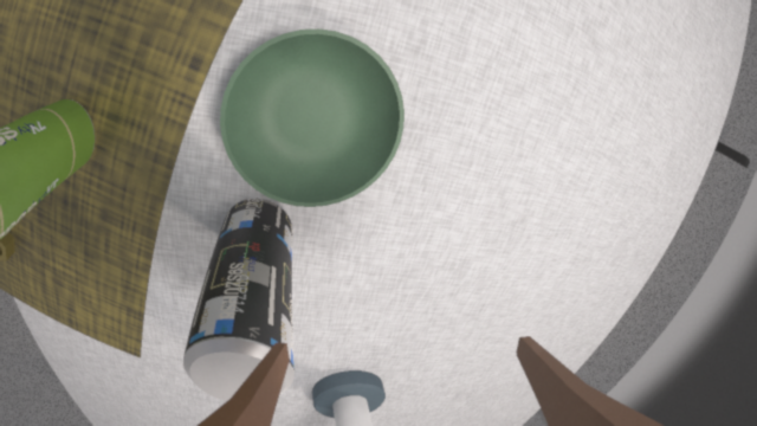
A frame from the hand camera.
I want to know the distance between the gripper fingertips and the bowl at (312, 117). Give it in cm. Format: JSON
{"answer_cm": 15.5}
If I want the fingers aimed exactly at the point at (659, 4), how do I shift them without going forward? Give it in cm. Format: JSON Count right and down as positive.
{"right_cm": 27.5, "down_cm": -24.2}
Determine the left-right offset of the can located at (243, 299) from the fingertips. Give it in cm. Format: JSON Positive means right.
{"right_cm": -7.2}
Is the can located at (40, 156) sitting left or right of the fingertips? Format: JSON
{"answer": "left"}
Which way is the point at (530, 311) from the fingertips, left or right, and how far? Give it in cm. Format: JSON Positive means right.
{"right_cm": 18.0}
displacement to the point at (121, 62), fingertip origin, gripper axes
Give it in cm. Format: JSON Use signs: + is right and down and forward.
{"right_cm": -18.0, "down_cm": -14.1, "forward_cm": 7.0}
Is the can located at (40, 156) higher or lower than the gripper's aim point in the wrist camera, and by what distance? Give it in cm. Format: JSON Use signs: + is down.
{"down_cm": -8.3}
